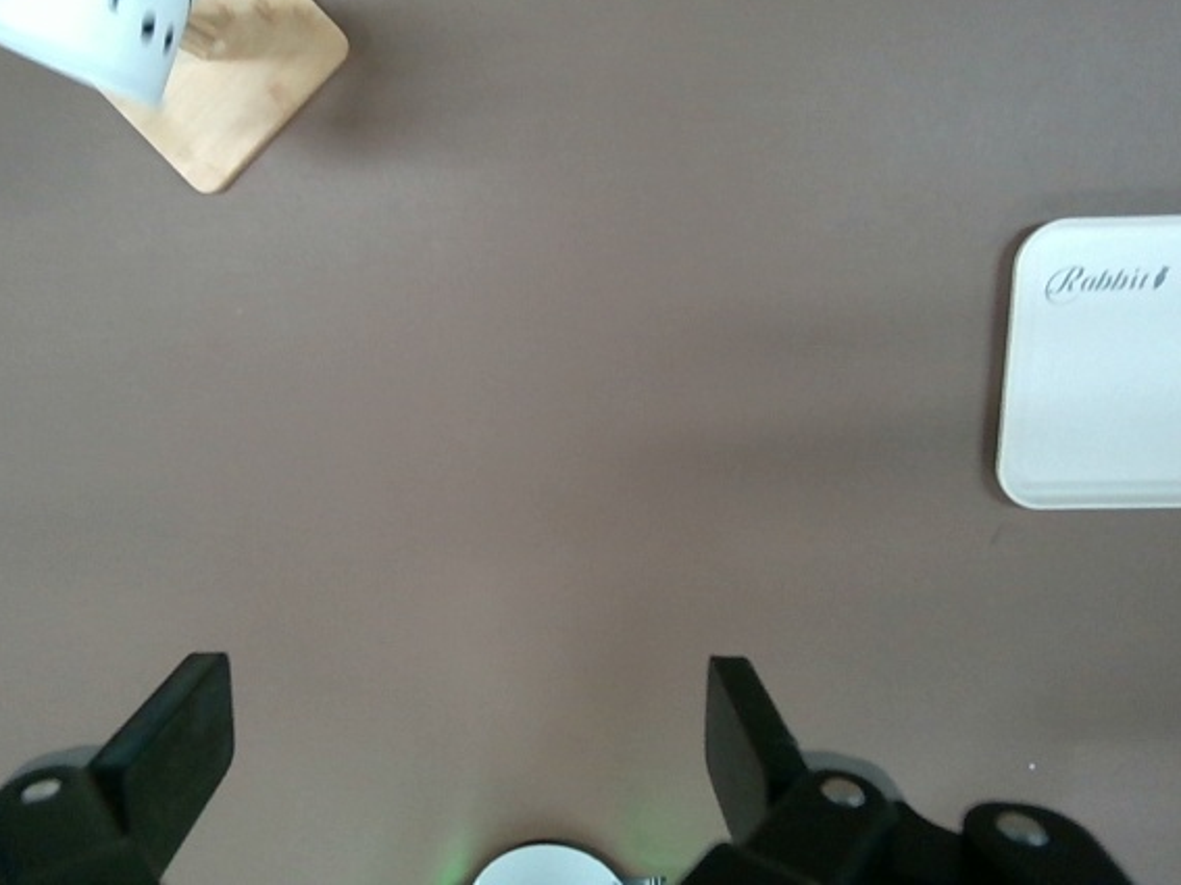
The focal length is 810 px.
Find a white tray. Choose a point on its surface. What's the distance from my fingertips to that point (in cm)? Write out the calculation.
Where the fingertips would meet: at (470, 699), depth ≈ 16.4 cm
White tray: at (1090, 411), depth ≈ 61.4 cm
Ahead = object depth - fingertip depth = 61.4 - 16.4 = 45.0 cm
Right of the fingertips ≈ 44.7 cm
Down from the fingertips ≈ -4.9 cm
Straight-line distance = sqrt(ahead^2 + right^2 + down^2) = sqrt(45.0^2 + 44.7^2 + (-4.9)^2) = 63.6 cm
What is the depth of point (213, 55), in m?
0.580
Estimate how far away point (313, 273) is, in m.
0.624
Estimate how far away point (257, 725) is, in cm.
69.9
